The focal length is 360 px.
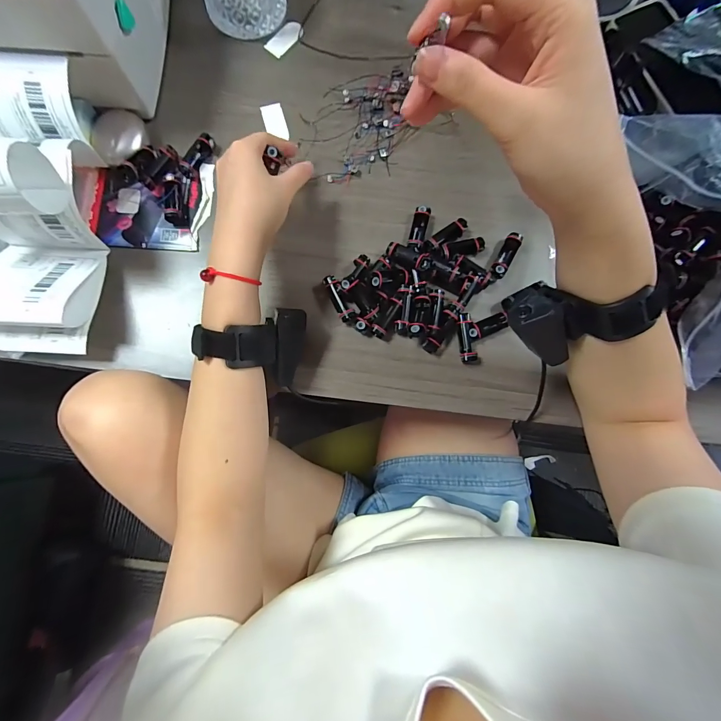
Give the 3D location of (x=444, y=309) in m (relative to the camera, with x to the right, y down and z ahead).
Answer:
(0.087, -0.053, 0.373)

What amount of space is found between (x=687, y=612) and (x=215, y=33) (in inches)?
25.34

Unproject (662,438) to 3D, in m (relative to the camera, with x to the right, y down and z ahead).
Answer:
(0.226, 0.058, 0.267)

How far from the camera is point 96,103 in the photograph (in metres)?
0.372

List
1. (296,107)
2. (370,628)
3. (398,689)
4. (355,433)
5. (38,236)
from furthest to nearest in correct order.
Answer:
(355,433), (296,107), (38,236), (370,628), (398,689)

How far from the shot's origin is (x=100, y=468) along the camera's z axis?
1.034 feet

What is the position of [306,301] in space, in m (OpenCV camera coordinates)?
(-0.057, -0.061, 0.379)

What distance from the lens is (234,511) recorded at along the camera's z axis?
0.291 m

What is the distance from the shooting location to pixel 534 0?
5.98 inches

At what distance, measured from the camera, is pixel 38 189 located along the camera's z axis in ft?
0.932

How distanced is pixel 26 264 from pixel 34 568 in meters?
0.907

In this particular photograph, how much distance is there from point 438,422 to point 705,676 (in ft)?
1.300

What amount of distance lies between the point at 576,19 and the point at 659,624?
0.915ft

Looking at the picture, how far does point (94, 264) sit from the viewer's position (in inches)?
13.98

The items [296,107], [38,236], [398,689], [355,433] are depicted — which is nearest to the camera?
[398,689]

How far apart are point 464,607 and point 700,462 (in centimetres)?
20.2

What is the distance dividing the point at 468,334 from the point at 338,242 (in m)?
0.168

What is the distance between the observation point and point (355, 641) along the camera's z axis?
22.5cm

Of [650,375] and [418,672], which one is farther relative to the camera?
[650,375]

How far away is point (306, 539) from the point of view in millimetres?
418

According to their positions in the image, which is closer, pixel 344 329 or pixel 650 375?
pixel 650 375

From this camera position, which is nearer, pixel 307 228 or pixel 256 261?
pixel 256 261

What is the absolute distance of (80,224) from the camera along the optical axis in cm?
33.6
